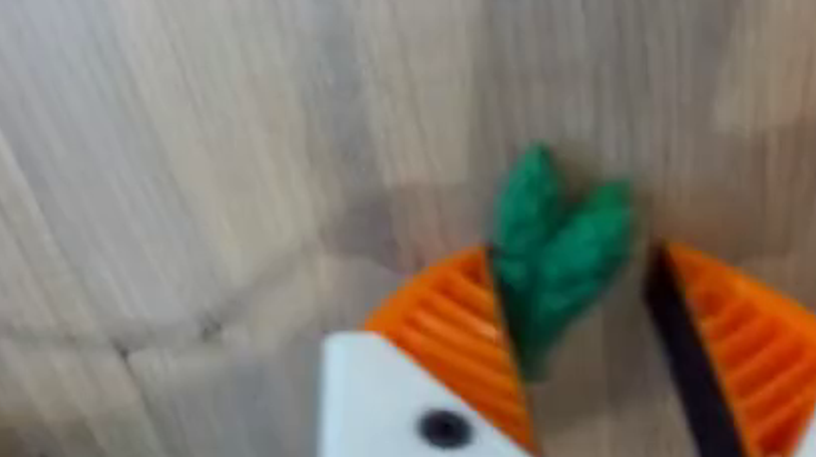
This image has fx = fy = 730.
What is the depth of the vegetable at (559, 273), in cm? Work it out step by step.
Real size: about 3.1 cm
Opposite edges: (492, 244), (604, 293)
Apparent size = sqrt((604 - 492)^2 + (293 - 244)^2) = 122 px
Depth = focal length * real size / apparent size = 730 * 3.1 / 122 = 18.5 cm
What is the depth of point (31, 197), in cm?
18.3
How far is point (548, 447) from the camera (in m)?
0.232
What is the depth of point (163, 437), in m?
0.227
